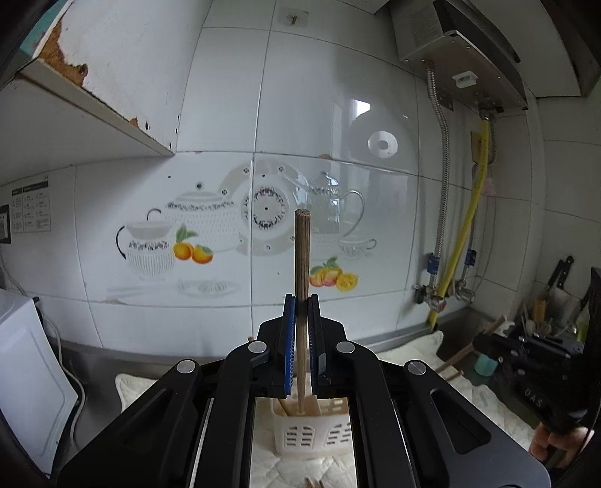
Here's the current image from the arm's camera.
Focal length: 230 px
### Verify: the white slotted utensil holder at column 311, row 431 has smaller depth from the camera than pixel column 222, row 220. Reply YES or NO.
YES.

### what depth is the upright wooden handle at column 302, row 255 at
11.0 centimeters.

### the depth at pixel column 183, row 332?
35.4 centimeters.

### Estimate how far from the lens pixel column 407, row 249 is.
46.0 centimeters.

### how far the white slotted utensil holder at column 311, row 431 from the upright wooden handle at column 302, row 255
29.1 centimeters.

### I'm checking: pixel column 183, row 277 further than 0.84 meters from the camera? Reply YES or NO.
NO.

